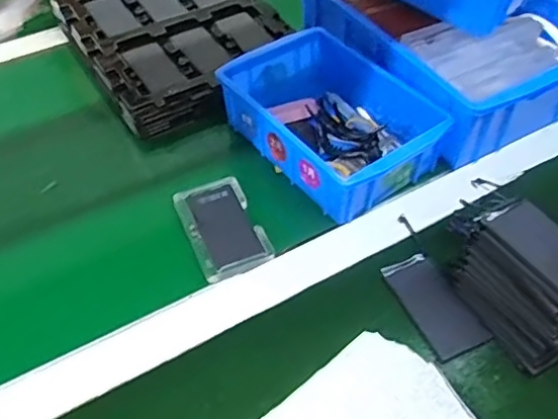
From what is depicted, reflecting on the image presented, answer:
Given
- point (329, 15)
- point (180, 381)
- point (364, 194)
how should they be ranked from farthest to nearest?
point (329, 15), point (364, 194), point (180, 381)

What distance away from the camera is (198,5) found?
731 millimetres

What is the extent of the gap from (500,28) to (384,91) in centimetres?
13.5

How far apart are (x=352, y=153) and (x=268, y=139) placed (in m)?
0.080

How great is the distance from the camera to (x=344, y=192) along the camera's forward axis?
19.42 inches

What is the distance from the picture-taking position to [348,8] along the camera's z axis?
1.994ft

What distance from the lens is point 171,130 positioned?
2.039 feet

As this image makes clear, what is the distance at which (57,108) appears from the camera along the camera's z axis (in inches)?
24.38

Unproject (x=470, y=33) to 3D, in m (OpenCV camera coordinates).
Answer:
(0.189, -0.173, 0.586)

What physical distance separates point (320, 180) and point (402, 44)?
0.535 ft

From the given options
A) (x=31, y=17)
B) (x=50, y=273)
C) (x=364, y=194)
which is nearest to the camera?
(x=364, y=194)

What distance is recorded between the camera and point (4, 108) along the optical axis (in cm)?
62.7

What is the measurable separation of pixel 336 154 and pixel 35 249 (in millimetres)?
306

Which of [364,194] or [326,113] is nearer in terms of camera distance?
[364,194]

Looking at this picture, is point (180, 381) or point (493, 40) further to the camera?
point (493, 40)

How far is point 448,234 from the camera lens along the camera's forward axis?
0.517 meters

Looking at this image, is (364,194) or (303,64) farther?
(303,64)

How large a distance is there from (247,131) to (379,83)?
5.54 inches

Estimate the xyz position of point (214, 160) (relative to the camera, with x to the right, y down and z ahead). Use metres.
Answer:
(-0.067, -0.051, 0.620)

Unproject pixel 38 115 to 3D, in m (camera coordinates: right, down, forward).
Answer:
(-0.247, -0.096, 0.617)

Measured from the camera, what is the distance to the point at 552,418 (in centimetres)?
41.3

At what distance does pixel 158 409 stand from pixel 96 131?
30.7 cm

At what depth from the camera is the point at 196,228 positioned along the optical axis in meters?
0.523
